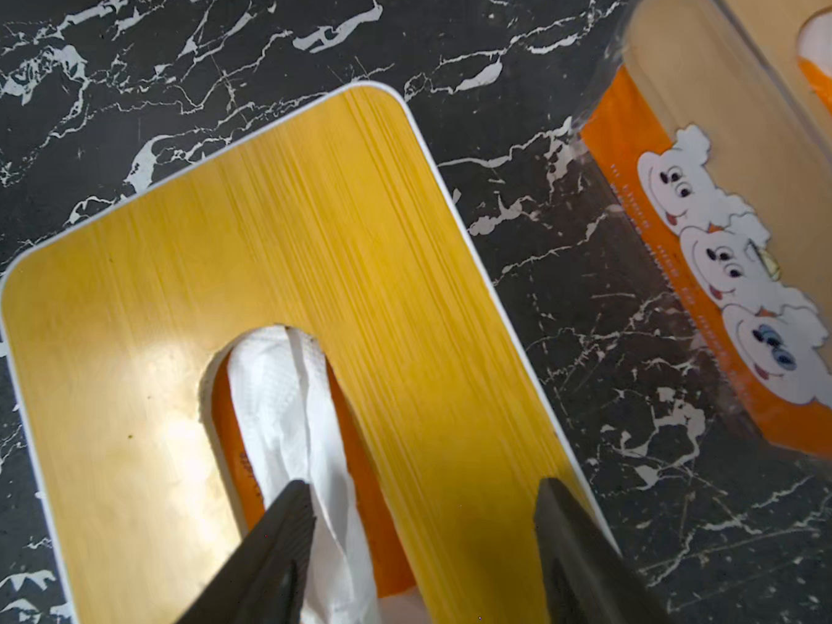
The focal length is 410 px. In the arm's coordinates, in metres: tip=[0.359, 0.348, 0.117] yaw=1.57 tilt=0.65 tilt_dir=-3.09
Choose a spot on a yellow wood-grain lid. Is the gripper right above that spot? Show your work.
Yellow wood-grain lid: pixel (299, 246)
Spot straight below the gripper: (428, 487)
Gap right in the image ≈ -0.036 m
Gap up in the image ≈ 0.057 m
Image right, in the arm's axes = (cos(yaw), sin(yaw)) = (cos(1.57), sin(1.57)) = (0.001, 1.000)
Image up, in the arm's axes = (-sin(yaw), cos(yaw)) = (-1.000, 0.001)
Move = gap right * image right + gap up * image up = -0.036 * (0.001, 1.000) + 0.057 * (-1.000, 0.001) = (-0.057, -0.036) m
New position = tip + move = (0.359, 0.348) + (-0.057, -0.036) = (0.302, 0.312) m
Distance to move = sqrt((-0.057)^2 + (-0.036)^2) = 0.067 m
Lined up (within 0.02 m)? 0.067 >= 0.02, so no
